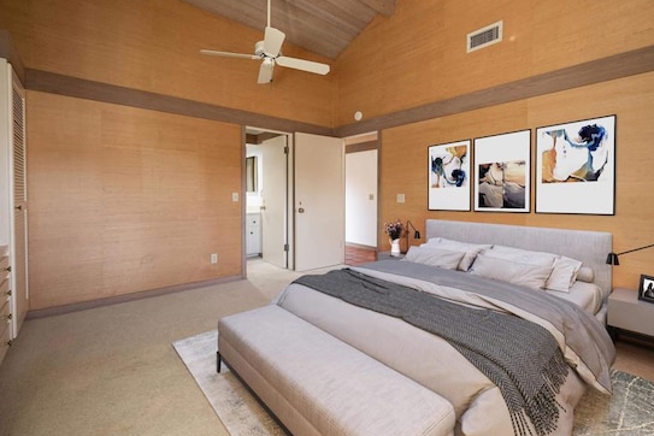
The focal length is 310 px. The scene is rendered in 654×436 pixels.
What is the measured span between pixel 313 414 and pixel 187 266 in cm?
346

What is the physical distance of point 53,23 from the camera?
331cm

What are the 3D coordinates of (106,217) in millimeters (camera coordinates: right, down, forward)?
(-2565, -21, 3731)

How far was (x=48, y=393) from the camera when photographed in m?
2.17

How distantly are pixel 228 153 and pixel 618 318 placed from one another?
466 cm

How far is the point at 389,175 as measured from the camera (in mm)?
4718

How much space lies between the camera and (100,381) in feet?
7.57

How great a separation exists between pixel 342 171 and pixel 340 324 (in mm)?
3963

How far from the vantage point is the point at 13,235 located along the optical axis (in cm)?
274

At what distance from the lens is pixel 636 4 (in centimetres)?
252

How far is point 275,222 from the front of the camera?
5699 mm

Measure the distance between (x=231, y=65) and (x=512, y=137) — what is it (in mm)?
3840

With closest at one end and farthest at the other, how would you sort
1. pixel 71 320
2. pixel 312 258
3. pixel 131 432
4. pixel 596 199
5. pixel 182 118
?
pixel 131 432
pixel 596 199
pixel 71 320
pixel 182 118
pixel 312 258

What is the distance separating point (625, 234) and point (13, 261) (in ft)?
17.5

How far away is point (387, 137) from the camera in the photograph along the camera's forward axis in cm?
471

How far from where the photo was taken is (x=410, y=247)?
4.06 metres

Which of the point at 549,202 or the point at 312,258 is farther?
the point at 312,258

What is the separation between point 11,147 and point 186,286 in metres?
2.37

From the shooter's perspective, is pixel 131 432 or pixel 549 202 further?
pixel 549 202

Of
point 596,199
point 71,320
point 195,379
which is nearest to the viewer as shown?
point 195,379

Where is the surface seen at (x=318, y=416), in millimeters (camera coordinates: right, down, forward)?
(-33, 852, 1395)

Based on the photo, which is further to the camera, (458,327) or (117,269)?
(117,269)

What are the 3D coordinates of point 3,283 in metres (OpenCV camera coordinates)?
(-2.50, 0.50, 2.53)
